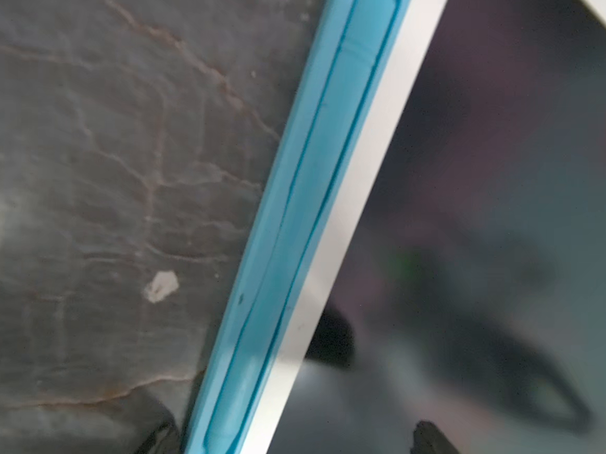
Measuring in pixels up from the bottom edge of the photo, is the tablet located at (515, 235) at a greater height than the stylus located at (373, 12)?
No.
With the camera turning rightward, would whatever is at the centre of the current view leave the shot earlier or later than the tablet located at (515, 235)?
Earlier.
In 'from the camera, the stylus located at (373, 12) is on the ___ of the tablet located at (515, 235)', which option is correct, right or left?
Left.
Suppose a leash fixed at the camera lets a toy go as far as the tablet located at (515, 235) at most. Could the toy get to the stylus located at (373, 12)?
Yes.
